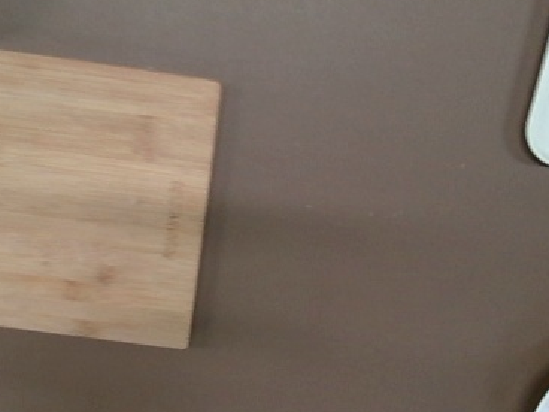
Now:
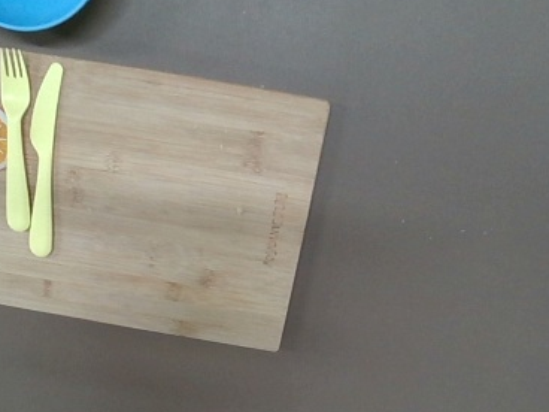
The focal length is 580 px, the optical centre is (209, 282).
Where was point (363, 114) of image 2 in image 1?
[258, 94]
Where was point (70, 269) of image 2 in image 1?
out of view
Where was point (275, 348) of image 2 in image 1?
[183, 345]
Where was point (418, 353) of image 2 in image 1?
[334, 344]
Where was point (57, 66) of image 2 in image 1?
out of view
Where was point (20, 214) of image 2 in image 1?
out of view
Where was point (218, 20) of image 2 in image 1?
out of view
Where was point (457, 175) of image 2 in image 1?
[360, 156]
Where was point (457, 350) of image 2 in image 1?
[374, 339]
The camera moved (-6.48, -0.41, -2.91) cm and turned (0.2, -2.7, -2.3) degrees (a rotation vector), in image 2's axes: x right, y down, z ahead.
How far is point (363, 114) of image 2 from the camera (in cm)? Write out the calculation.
Match in image 1: (258, 94)
Lens distortion: small
With the camera's turn undone = (258, 94) rotated by (-0.2, 2.7, 2.3) degrees = (293, 98)
Disparity in x = 293 - 363 = -70 px
Pixels from centre = 293 - 209 = 84 px
Depth = (focal length * move right - pixels from centre * move ahead) / disparity = (580 * (-6.48) - 84 * (-2.91)) / (-70) = (-3758.4 - (-244.44)) / (-70) = -3513.96 / (-70) = 50.2 cm
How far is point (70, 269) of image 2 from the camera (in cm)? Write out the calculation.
Match in image 1: out of view, so can't triangulate
Estimated depth: about 55.2 cm
